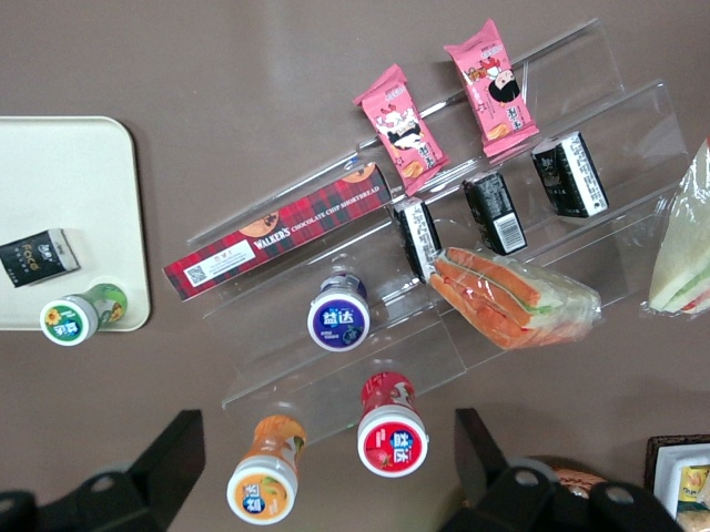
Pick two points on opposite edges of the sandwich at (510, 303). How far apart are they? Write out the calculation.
Real size ≈ 14.2 cm
Edges: (430, 279), (590, 328)
Apparent size = √((590 − 430)² + (328 − 279)²) = 167 px
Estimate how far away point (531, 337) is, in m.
0.30
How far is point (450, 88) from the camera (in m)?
0.49
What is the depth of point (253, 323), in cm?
55.0
